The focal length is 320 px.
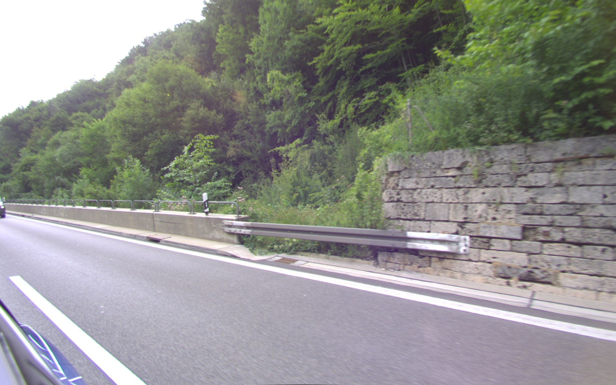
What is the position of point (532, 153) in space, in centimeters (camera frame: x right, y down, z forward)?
(368, -59, 516)

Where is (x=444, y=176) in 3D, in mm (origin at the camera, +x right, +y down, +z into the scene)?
(2623, -267, 5927)

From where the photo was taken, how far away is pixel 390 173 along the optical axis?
6932 mm

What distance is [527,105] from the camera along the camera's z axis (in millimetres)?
5291

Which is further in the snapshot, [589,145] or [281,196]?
[281,196]

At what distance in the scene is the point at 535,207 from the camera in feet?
16.1

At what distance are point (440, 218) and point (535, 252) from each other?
4.77 ft

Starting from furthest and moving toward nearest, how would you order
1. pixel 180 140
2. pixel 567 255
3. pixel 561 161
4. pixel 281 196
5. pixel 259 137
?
1. pixel 180 140
2. pixel 259 137
3. pixel 281 196
4. pixel 561 161
5. pixel 567 255

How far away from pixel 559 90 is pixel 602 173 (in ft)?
4.59

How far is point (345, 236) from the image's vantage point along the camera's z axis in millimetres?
6651

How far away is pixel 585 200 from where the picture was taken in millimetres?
4559

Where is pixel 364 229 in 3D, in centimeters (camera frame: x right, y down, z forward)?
(122, 74, 632)

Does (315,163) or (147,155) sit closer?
(315,163)

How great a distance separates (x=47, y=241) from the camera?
11.1 metres

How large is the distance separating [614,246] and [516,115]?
2.36 metres

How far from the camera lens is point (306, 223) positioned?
8.72 metres

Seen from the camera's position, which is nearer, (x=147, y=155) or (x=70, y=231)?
(x=70, y=231)

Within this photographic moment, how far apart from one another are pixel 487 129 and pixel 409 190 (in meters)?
1.74

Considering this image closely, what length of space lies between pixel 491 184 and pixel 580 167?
1152mm

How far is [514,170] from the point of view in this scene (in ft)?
17.2

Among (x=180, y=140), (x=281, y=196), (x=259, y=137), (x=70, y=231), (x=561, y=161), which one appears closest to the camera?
(x=561, y=161)

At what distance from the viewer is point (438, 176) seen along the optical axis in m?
6.03

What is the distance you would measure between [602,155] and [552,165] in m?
0.57
